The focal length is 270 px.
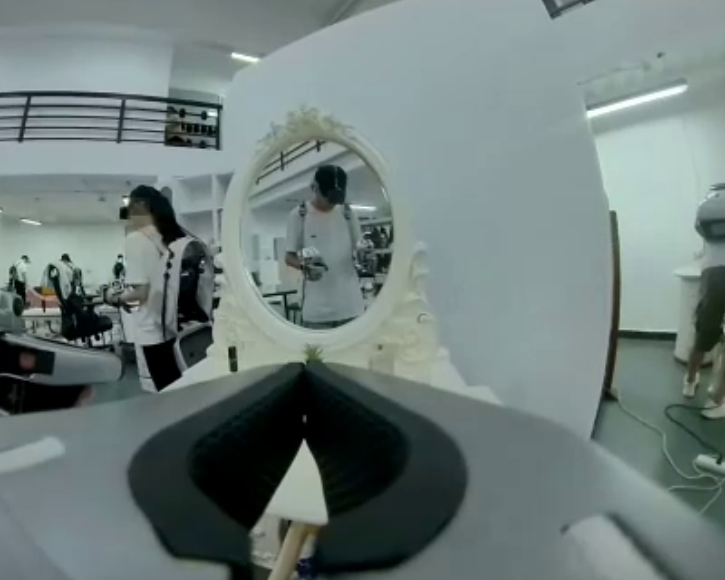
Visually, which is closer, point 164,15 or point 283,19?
point 164,15

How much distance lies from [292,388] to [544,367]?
0.862m

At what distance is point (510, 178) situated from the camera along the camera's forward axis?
0.697m

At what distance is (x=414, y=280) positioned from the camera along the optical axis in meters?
0.740

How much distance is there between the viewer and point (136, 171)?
104.98 inches

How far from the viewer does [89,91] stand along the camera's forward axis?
1.929 metres

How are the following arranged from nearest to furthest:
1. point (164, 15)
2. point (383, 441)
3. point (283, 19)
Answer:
point (383, 441), point (164, 15), point (283, 19)

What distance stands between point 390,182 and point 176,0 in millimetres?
5068

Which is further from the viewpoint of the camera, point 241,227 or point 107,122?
point 107,122

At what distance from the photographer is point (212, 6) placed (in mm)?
2454

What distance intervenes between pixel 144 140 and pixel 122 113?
537 millimetres

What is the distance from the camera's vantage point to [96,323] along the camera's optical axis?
221.4 centimetres

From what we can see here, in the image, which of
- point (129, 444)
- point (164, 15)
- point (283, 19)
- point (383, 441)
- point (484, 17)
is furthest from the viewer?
point (283, 19)

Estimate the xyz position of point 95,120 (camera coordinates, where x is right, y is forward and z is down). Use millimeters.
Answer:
(-3566, 2107, -2139)

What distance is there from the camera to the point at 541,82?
1.993ft

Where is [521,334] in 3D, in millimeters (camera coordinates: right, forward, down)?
(442, 756, 135)

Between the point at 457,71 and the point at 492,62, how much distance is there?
0.111m

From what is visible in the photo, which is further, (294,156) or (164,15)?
(164,15)

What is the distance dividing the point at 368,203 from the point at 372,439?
0.725 metres

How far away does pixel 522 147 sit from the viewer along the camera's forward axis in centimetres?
67.0

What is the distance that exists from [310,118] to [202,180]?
6.132ft

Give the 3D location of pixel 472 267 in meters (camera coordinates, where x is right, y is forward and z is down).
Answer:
(0.306, 0.764, -0.055)

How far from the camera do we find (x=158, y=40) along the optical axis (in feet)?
7.934
